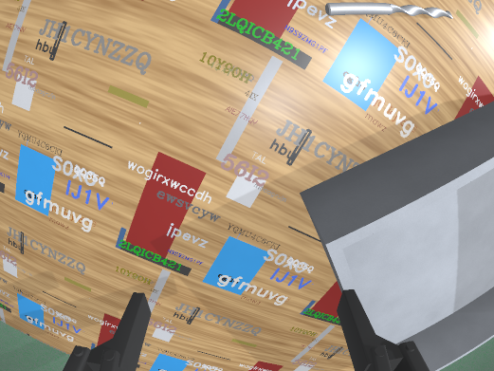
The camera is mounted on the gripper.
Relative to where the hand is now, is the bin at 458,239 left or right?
Pretty sure it's right.

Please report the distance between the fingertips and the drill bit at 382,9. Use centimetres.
Around 16.9 cm to the drill bit at 382,9.

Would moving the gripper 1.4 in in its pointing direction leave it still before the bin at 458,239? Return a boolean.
True

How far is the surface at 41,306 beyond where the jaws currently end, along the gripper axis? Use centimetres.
4.7 cm.

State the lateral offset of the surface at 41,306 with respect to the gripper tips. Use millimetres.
189 mm left.

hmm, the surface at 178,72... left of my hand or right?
The surface at 178,72? left.

